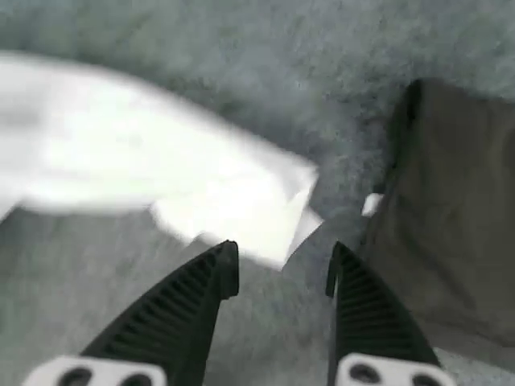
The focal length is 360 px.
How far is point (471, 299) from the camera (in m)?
0.25
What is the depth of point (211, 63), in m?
0.23
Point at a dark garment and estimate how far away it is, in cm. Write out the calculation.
Location: (438, 243)
Edges: (438, 81), (438, 346)
Apparent span = 346 - 81 = 265 px
Real span: about 17.5 cm
Depth = focal length * real span / apparent span = 360 * 17.5 / 265 = 23.8 cm
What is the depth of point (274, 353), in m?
0.27
